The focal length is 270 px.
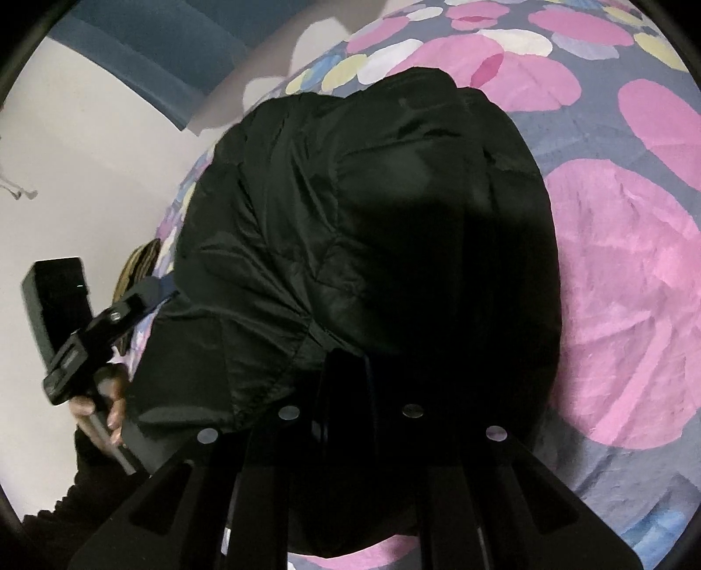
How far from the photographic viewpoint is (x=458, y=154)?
0.105m

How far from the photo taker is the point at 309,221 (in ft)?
0.421

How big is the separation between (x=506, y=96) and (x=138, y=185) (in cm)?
155.2

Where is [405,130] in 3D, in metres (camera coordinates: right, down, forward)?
(0.025, -0.080, 0.111)

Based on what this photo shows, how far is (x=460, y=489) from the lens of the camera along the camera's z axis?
0.046 meters

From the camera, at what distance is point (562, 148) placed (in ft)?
0.388

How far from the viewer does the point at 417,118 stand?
10.8 cm

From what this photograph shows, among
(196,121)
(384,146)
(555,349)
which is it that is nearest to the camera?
(555,349)

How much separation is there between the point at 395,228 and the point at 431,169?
33 mm

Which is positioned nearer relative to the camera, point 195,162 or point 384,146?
point 384,146

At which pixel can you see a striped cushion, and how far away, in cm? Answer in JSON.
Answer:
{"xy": [136, 267], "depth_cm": 67.1}

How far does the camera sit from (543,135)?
129 mm

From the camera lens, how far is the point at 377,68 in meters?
0.291

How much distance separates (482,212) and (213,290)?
15.0 centimetres

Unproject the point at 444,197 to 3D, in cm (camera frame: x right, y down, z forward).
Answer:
(3.8, -4.2, 10.4)

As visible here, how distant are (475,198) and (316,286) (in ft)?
0.271

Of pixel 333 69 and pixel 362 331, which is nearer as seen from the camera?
pixel 362 331

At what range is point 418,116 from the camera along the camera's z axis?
10.7 cm
